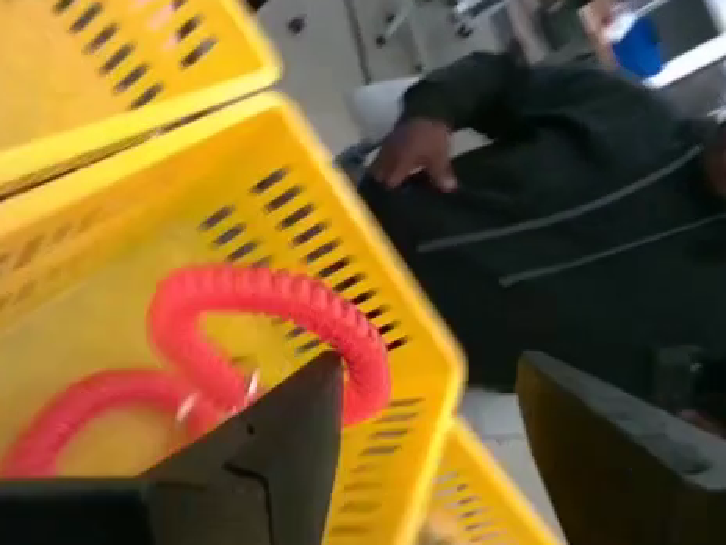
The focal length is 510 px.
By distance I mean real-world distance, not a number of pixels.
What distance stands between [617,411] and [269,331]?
138 millimetres

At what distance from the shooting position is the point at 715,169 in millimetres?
512

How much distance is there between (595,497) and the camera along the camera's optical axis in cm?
7.1

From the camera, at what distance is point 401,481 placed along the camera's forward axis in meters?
0.138

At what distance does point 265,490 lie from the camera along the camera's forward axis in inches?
2.21

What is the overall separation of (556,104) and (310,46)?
6.014ft

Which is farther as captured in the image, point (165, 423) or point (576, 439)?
point (165, 423)

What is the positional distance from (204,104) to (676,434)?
11.9 centimetres

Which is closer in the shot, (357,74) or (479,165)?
(479,165)

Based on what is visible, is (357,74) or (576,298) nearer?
(576,298)

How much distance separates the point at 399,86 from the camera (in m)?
0.840

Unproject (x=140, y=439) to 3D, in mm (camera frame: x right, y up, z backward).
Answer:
(-62, -47, -143)

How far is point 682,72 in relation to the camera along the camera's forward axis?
10.833 ft

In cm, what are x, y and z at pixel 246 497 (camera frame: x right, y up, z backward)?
(-1.2, -2.2, -5.0)

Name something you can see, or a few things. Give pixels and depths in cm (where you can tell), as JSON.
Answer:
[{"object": "dark jacket", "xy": [585, 196], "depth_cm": 57.2}, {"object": "red coiled ring", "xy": [269, 287]}]

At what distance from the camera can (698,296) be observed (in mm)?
532

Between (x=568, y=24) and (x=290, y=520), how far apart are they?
139.23 inches

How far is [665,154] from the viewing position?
553mm
